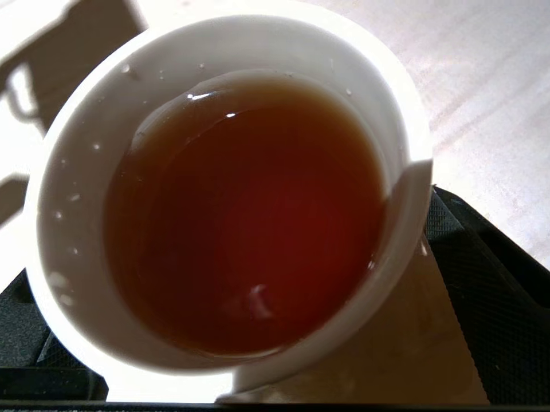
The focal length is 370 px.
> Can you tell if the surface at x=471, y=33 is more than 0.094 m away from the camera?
yes
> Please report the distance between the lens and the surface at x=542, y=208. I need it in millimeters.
143 mm
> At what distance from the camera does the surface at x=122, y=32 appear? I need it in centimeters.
21.7 cm
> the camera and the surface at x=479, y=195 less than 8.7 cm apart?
no
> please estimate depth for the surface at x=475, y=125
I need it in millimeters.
158 mm
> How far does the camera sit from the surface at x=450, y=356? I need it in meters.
0.135 m
